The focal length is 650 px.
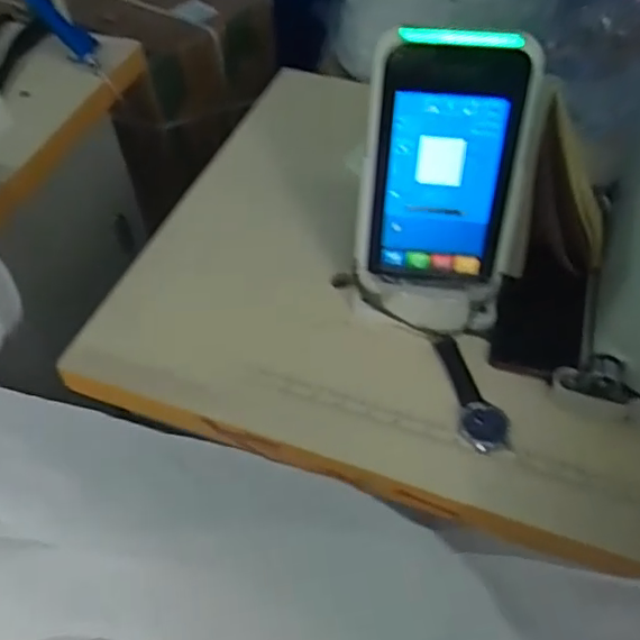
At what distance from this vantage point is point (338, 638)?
1.425ft

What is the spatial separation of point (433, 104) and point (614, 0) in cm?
58.1

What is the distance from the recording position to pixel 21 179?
2.594 feet

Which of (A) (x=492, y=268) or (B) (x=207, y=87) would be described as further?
(B) (x=207, y=87)

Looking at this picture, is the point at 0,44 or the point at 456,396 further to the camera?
the point at 0,44

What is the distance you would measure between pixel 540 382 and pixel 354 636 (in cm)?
25.3

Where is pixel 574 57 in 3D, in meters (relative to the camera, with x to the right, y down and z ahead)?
(0.353, -0.364, 0.904)

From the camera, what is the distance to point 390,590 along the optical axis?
43.0 cm

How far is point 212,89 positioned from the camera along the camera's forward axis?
119.9 cm

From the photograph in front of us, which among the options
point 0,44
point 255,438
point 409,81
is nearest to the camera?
point 409,81

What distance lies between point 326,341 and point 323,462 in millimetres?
131

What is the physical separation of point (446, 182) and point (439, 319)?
124mm

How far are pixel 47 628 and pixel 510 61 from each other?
1.723 feet

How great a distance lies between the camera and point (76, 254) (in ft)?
3.050

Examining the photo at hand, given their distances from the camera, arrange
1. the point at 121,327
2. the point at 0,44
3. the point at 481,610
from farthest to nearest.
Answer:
the point at 0,44, the point at 121,327, the point at 481,610

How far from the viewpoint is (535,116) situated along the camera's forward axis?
50.8cm

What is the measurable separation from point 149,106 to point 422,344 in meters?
0.754

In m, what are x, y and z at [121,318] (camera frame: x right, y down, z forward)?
(-0.194, -0.002, 0.637)

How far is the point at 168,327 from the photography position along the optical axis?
2.129 ft

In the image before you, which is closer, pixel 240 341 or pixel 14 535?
pixel 14 535

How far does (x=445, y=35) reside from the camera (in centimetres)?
48.3

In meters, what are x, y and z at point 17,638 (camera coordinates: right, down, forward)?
(-0.208, 0.218, 0.447)

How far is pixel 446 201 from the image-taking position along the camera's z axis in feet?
1.811
